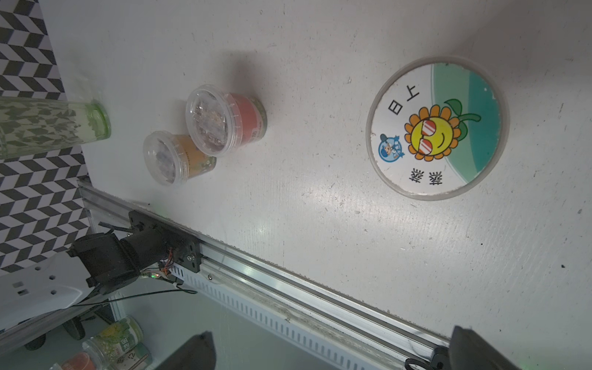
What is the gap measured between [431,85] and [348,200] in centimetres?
15.7

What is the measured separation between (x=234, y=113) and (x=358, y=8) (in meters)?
0.148

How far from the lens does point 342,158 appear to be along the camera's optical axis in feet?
0.897

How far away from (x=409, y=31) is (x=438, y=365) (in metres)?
0.331

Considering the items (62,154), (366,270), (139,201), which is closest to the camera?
(366,270)

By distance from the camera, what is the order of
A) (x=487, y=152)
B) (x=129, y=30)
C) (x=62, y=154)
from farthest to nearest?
(x=62, y=154) → (x=129, y=30) → (x=487, y=152)

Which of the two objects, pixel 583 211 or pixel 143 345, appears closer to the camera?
pixel 583 211

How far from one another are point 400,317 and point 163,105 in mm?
434

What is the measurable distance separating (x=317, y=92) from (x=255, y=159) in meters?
0.117

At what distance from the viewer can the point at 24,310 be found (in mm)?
328

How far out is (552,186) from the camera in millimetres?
187

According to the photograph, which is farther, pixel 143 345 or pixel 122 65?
pixel 143 345

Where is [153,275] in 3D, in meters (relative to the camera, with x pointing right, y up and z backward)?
(-0.263, -0.159, -0.469)

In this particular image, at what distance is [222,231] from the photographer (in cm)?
40.8

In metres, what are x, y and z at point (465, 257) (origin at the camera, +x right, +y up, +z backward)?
(0.171, -0.067, -0.233)

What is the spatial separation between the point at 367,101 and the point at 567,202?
18.4cm

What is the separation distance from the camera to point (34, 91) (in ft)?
1.700

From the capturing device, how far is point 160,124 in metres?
0.414

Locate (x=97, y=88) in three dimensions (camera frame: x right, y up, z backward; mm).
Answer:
(-348, 157, -473)

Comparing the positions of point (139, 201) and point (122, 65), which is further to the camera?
point (139, 201)

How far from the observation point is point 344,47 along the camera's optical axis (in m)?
0.244

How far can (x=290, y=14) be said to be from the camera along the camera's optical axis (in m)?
0.263

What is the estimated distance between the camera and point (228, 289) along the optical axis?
0.438m
